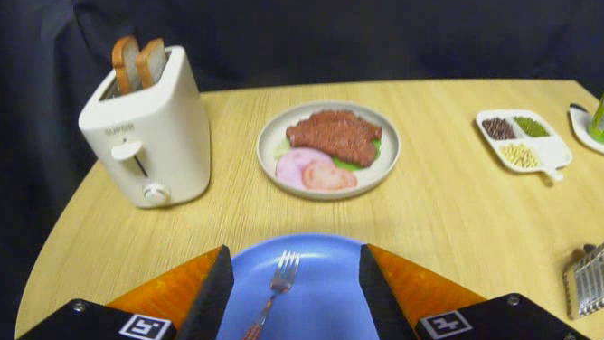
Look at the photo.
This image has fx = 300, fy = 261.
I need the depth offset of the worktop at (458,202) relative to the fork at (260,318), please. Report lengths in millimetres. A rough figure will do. 87 millimeters
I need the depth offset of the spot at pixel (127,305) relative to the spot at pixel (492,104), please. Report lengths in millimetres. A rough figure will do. -394 millimeters
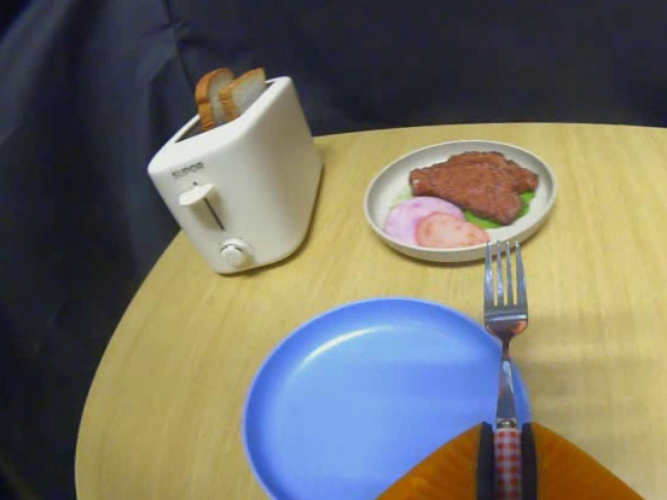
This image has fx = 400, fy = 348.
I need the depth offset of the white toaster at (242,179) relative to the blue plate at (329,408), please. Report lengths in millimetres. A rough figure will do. 87 millimeters
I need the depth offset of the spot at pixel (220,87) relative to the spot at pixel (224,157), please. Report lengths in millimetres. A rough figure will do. 69 millimeters
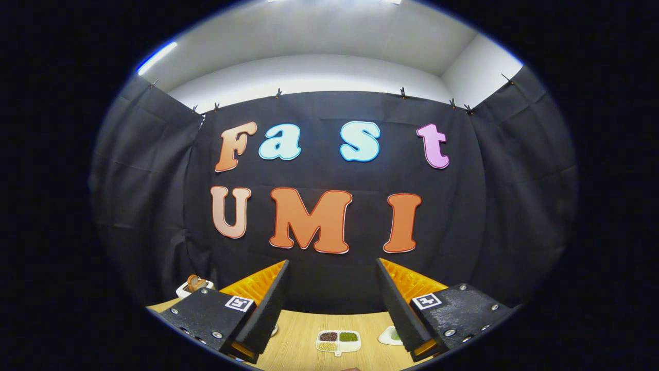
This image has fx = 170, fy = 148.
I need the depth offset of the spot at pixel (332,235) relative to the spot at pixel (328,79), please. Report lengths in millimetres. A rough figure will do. -201 millimeters
